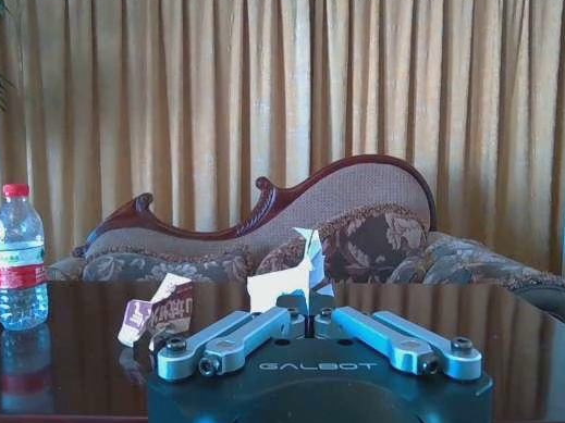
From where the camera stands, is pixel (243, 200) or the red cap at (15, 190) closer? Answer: The red cap at (15, 190)
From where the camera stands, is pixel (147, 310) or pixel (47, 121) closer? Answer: Pixel (147, 310)
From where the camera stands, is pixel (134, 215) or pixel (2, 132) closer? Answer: Pixel (134, 215)
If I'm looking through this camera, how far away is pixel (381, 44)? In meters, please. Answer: 2.48 m
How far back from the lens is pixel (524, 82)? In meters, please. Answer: 2.47 m
